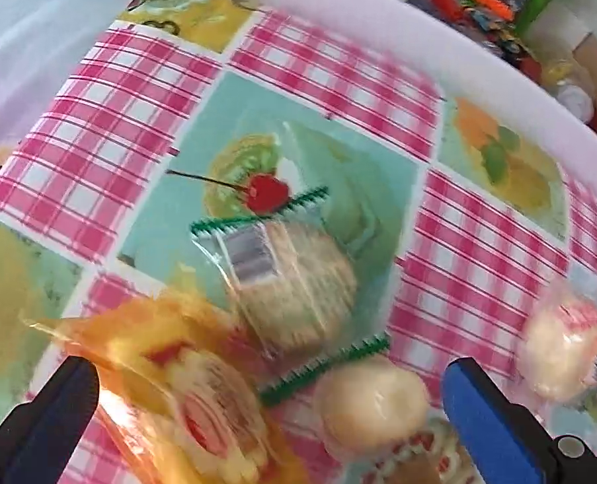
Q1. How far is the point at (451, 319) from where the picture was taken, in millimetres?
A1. 195 millimetres

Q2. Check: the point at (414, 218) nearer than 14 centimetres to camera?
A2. No

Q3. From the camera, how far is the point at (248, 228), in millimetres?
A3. 157 millimetres

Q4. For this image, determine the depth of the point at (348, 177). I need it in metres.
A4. 0.202 metres

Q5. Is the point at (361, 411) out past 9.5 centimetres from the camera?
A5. Yes

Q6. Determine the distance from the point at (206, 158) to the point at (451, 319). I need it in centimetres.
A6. 14.4 centimetres

